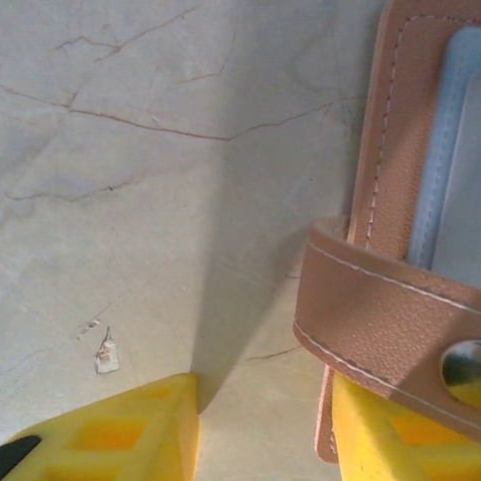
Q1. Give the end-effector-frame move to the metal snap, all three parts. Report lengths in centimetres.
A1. 2.9 cm to the right, then 3.3 cm up, then 2.8 cm back

